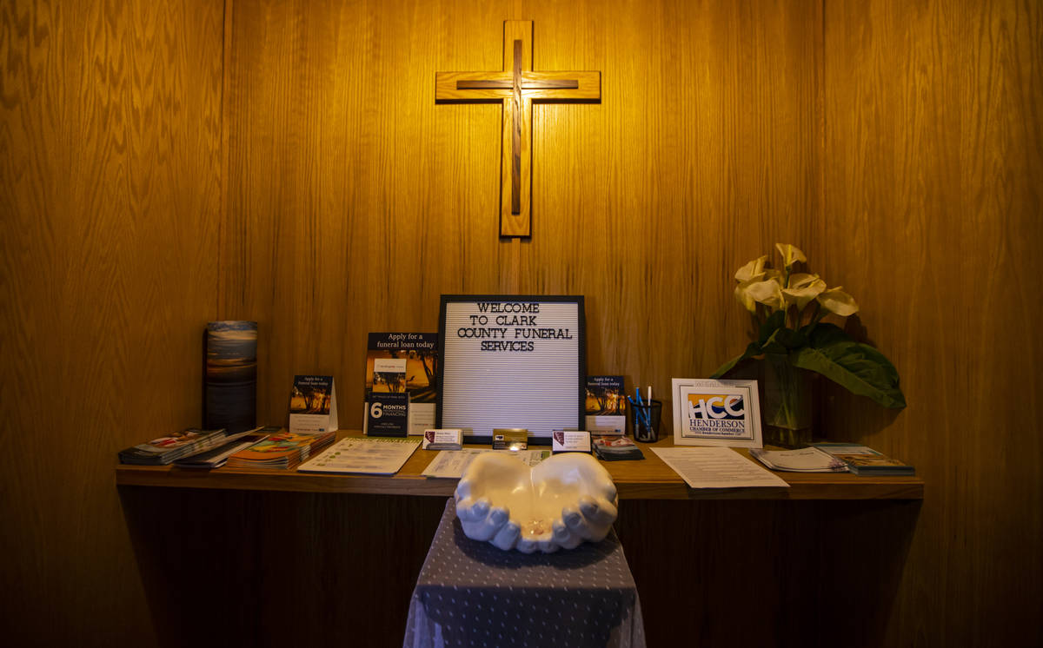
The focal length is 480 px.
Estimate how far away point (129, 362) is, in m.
1.060
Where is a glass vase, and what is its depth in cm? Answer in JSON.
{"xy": [787, 403], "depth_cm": 117.7}
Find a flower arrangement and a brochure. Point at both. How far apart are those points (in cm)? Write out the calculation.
Flower arrangement: at (805, 336), depth ≈ 115.2 cm
Brochure: at (363, 456), depth ≈ 110.5 cm
Offset in the image plane ≈ 108.9 cm
Depth offset = 115.2 − 110.5 = 4.7 cm
Total distance = √(offset in the image plane² + depth offset²) = √(108.9² + 4.7²) = 109.0 cm
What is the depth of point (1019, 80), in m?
0.889
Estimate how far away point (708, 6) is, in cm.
129.9
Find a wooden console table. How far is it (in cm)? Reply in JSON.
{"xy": [428, 486], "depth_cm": 100.8}
